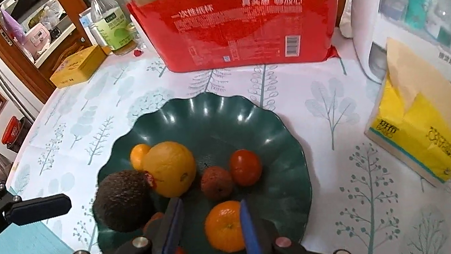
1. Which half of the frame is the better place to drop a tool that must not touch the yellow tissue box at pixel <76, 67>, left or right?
Right
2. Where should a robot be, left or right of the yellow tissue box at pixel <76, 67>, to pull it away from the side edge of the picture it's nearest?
Right
